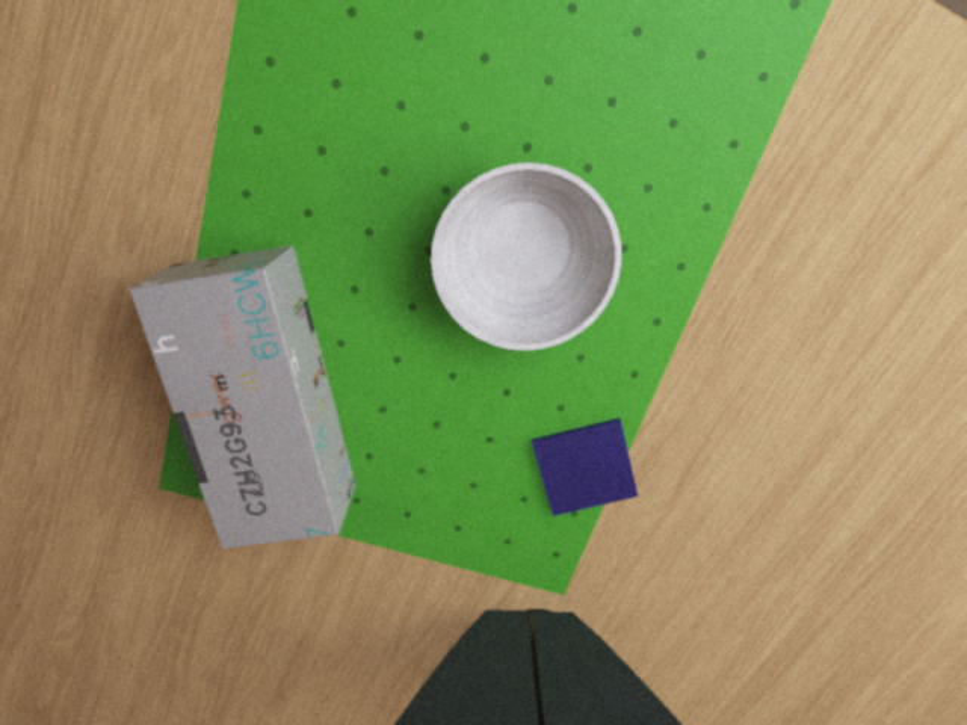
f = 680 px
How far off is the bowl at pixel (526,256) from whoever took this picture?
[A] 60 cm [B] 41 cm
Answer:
[B]
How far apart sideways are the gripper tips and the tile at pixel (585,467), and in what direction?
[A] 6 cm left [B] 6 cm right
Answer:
[B]
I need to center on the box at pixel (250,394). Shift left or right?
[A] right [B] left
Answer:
[B]
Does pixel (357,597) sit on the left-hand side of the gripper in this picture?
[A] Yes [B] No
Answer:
[A]
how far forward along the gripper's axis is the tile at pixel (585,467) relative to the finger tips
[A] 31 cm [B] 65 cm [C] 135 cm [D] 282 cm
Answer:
[A]
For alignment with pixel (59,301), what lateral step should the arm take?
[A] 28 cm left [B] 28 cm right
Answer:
[A]
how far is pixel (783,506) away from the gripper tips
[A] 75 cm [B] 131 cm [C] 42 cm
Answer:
[C]
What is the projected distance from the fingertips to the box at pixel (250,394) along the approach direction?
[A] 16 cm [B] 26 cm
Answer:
[B]
